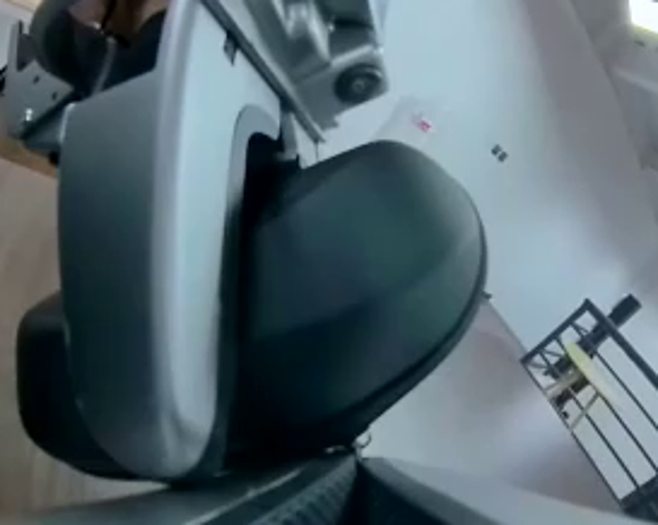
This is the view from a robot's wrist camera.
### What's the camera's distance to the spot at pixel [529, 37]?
232.7 centimetres.

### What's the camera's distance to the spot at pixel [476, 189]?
320.3 centimetres.

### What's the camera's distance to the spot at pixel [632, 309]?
299.7 centimetres.

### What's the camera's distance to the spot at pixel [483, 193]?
326.1 centimetres.

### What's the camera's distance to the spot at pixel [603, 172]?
349.1 centimetres.

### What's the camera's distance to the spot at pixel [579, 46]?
243.2 centimetres.

